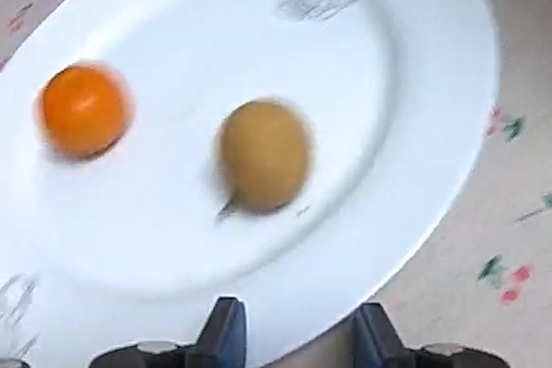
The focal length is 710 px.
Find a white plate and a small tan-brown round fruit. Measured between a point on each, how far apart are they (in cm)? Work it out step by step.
White plate: pixel (343, 9), depth ≈ 24.2 cm
Small tan-brown round fruit: pixel (264, 139), depth ≈ 19.6 cm
Gap across the image ≈ 5.2 cm
Depth gap = 24.2 − 19.6 = 4.6 cm
Distance = √(gap across the image² + depth gap²) = √(5.2² + 4.6²) = 6.9 cm
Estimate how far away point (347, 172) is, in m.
0.20
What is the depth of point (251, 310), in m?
0.18
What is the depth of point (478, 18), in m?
0.20
